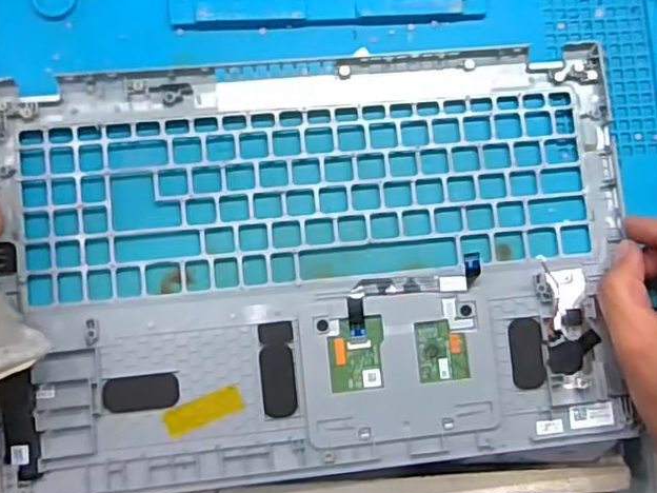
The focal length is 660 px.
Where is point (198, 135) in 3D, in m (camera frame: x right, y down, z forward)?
(-0.074, -0.064, 0.397)

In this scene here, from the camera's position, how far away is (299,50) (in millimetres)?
406

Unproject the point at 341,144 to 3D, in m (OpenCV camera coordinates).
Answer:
(0.009, -0.060, 0.396)

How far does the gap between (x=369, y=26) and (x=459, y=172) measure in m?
0.105

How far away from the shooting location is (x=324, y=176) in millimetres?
394

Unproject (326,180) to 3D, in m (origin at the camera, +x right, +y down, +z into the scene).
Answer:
(0.000, -0.038, 0.393)

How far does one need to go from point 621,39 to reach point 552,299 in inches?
6.87

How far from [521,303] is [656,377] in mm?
84

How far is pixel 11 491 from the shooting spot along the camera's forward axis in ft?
1.214

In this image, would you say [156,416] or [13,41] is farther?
[13,41]

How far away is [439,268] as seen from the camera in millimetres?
383

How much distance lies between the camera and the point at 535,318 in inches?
14.81

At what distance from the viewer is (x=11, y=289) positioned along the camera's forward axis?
0.383m

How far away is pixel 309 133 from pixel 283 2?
8.1 cm

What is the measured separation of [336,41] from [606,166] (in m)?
0.181

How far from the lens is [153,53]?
1.340 feet

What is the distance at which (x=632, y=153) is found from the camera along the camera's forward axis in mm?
398

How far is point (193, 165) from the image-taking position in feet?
1.295

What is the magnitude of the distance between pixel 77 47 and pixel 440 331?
269mm
